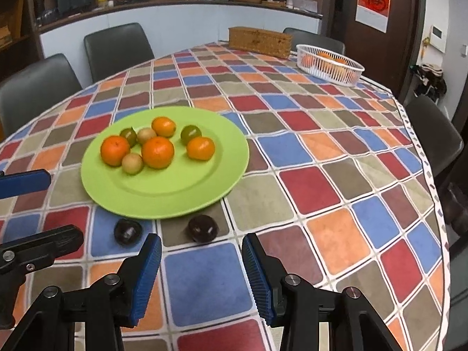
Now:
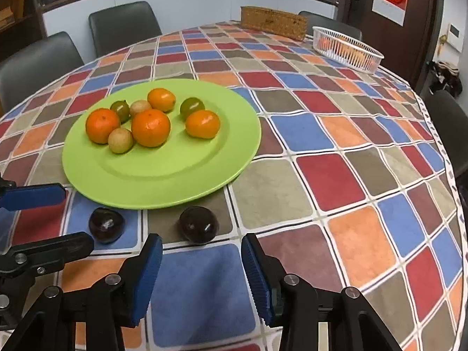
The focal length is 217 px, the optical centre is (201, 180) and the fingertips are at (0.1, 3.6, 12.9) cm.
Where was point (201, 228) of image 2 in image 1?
[205, 231]
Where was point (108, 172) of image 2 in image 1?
[124, 190]
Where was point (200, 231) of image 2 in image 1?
[204, 233]
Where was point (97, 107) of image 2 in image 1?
[108, 134]
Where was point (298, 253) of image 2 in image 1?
[283, 248]
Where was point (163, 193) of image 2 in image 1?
[172, 205]
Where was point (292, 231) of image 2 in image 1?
[277, 231]
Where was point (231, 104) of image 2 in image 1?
[223, 129]
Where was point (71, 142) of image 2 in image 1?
[87, 164]
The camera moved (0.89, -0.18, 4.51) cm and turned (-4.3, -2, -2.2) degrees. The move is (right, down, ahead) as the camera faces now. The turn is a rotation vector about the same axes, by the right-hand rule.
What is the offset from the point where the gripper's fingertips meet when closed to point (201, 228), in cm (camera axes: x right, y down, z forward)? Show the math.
Match in image 1: (205, 231)
Lens distortion: too large to triangulate
Depth ≈ 14.1 cm
Right of the camera = (x - centre x) × depth / focal length = (201 - 201) × 14.1 / 217 = 0.0 cm
Down from the camera = (y - centre y) × depth / focal length = (228 - 180) × 14.1 / 217 = 3.1 cm
Offset = (right, down, depth) - fingertips = (0.0, 3.1, 14.1) - (0.1, 3.6, 12.9) = (-0.1, -0.5, 1.2) cm
If I closed now, would that point be between the fingertips? maybe
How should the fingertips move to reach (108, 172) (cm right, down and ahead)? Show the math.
Match in image 1: (124, 190)
Lens distortion: too large to triangulate
Depth ≈ 18.6 cm
Right of the camera ≈ -8.6 cm
Down from the camera ≈ -0.7 cm
Offset = (right, down, depth) - fingertips = (-8.6, -0.7, 18.6) - (0.1, 3.6, 12.9) = (-8.7, -4.3, 5.7) cm
If I closed now, would that point be between the fingertips? no
